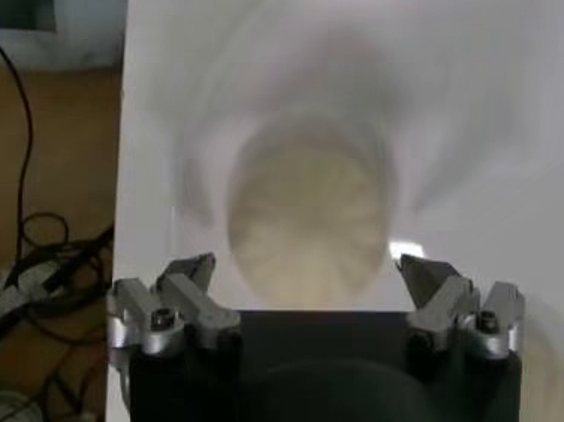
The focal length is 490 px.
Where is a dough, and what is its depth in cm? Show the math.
Location: (307, 213)
Endpoints: (229, 228), (385, 228)
Size in the image = 385 - 229 = 156 px
Physical size ~ 7.4 cm
Depth = focal length * physical size / size in the image = 490 * 7.4 / 156 = 23.2 cm
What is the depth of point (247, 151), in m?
0.25
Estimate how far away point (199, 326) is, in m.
0.15
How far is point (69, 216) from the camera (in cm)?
103.9
